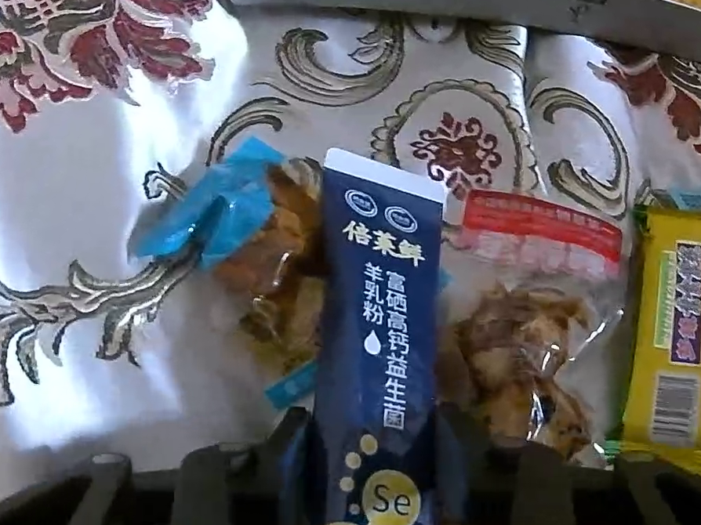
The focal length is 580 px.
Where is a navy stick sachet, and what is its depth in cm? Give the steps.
Pixel: (380, 357)
Edges: (319, 364), (434, 371)
Size in the image = sqrt((434 - 319)^2 + (371 - 364)^2) = 115 px
True size: about 3.1 cm
Depth = focal length * true size / size in the image = 580 * 3.1 / 115 = 15.6 cm
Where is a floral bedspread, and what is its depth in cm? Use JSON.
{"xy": [0, 176], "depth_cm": 15.5}
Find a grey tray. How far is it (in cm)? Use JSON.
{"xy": [494, 0], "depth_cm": 24.6}
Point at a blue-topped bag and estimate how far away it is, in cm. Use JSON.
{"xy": [243, 239], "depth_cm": 16.9}
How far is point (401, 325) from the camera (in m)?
0.159
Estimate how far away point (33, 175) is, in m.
0.162
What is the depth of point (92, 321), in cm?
15.4
